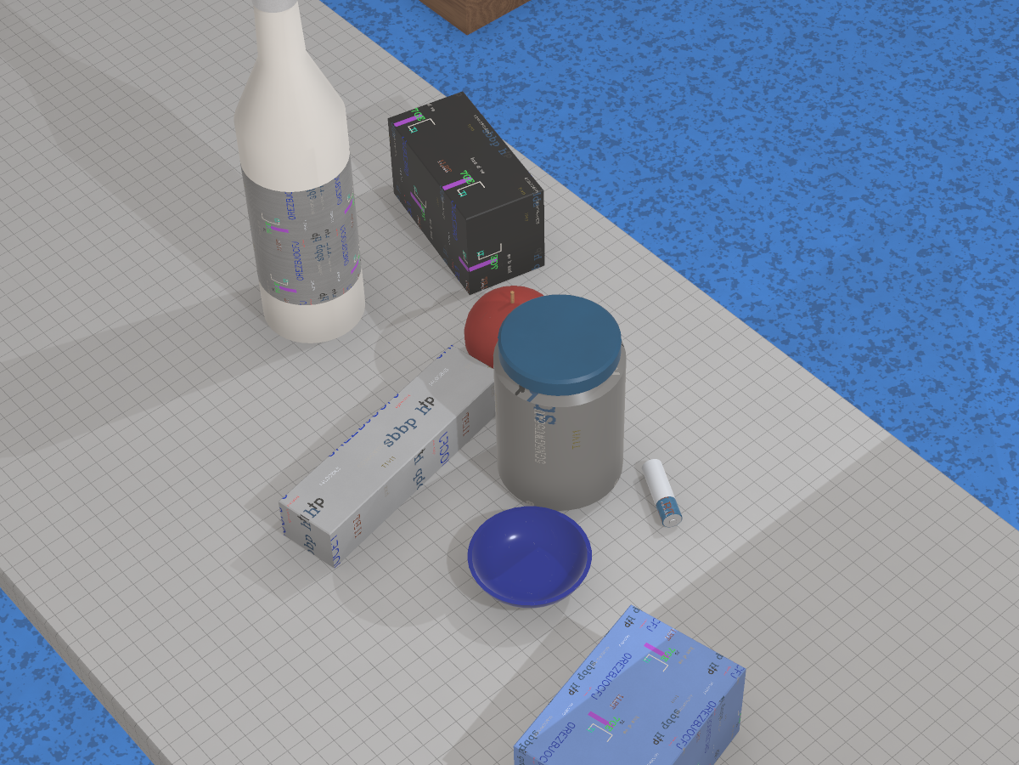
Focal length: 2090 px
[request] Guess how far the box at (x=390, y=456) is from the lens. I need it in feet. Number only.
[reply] 4.6
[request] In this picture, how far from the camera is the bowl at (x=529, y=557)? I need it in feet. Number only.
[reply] 4.6
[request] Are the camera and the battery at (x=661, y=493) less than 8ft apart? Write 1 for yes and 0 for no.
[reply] 1
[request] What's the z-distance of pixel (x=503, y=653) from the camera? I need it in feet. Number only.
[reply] 4.4
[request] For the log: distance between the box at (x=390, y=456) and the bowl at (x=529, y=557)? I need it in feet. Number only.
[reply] 0.4
